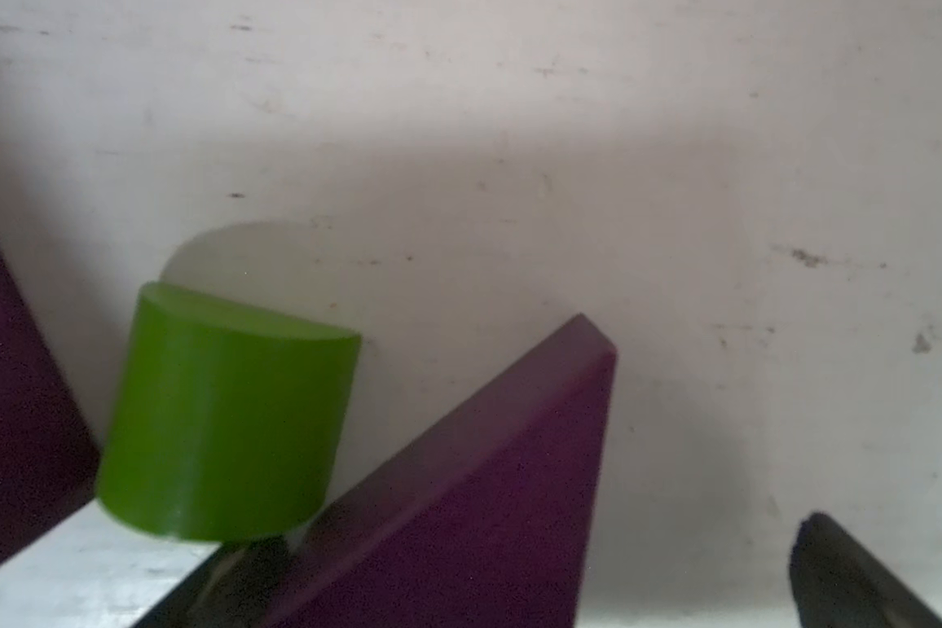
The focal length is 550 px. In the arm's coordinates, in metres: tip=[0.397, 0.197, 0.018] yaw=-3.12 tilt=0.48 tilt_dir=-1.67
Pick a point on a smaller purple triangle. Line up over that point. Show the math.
Smaller purple triangle: at (484, 510)
Where the gripper would land: (543, 546)
Gap right in the picture: about -0.009 m
Gap up in the picture: about 0.016 m
Picture right, in the arm's axes = (cos(yaw), sin(yaw)) = (cos(-3.12), sin(-3.12)) = (-1.000, -0.022)
Picture up, in the arm's axes = (-sin(yaw), cos(yaw)) = (0.022, -1.000)
Move = gap right * picture right + gap up * picture up = -0.009 * (-1.000, -0.022) + 0.016 * (0.022, -1.000) = (0.009, -0.016) m
New position = tip + move = (0.397, 0.197) + (0.009, -0.016) = (0.406, 0.181) m
Length of the move = sqrt(0.009^2 + (-0.016)^2) = 0.018 m
Lined up to begin with (within 0.02 m)? 0.018 < 0.02, so yes
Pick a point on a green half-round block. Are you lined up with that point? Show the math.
Green half-round block: at (223, 418)
Where the gripper would land: (543, 546)
Gap right in the picture: about -0.047 m
Gap up in the picture: about 0.025 m
Picture right, in the arm's axes = (cos(yaw), sin(yaw)) = (cos(-3.12), sin(-3.12)) = (-1.000, -0.022)
Picture up, in the arm's axes = (-sin(yaw), cos(yaw)) = (0.022, -1.000)
Move = gap right * picture right + gap up * picture up = -0.047 * (-1.000, -0.022) + 0.025 * (0.022, -1.000) = (0.048, -0.024) m
New position = tip + move = (0.397, 0.197) + (0.048, -0.024) = (0.445, 0.173) m
Length of the move = sqrt(0.048^2 + (-0.024)^2) = 0.054 m
Lined up (within 0.02 m)? 0.054 >= 0.02, so no
